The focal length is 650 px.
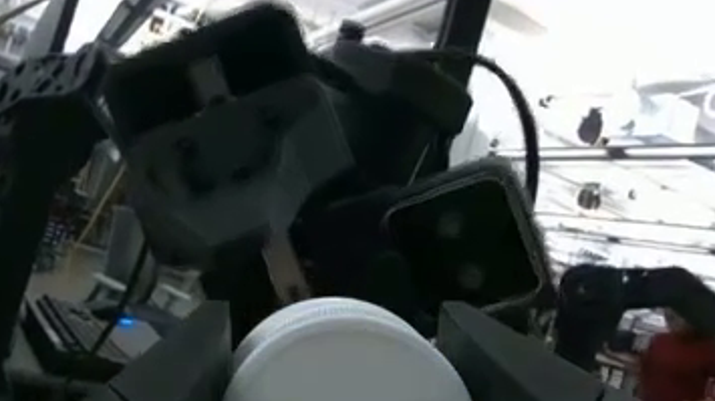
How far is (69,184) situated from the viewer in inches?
19.87

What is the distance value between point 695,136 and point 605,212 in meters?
0.72

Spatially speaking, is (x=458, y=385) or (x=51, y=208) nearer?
(x=458, y=385)

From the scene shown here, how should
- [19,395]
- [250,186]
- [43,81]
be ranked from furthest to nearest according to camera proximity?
1. [19,395]
2. [43,81]
3. [250,186]

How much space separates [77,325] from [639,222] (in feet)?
13.48

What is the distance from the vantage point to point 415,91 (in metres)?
0.28

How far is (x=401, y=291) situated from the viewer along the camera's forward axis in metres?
0.23

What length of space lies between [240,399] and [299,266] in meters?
0.13

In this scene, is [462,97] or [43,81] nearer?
[462,97]

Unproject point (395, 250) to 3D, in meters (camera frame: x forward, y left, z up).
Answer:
(0.227, -0.012, -0.017)

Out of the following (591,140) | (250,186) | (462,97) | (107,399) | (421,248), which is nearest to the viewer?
(107,399)

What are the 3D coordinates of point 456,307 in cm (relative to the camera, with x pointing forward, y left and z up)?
(10.5, -1.5, -1.7)

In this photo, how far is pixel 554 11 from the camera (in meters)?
3.68

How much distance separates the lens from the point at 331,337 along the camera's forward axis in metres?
0.09

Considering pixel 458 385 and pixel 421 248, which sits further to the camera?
pixel 421 248

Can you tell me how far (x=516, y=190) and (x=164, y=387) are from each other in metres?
0.17

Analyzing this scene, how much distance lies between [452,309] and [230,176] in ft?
0.32

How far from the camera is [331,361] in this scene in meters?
0.09

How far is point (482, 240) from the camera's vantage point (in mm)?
224

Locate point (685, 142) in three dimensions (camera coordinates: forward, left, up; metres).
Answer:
(4.139, -1.928, 0.343)

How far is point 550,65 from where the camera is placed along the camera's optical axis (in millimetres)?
4062

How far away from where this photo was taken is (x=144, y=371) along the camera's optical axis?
0.247ft
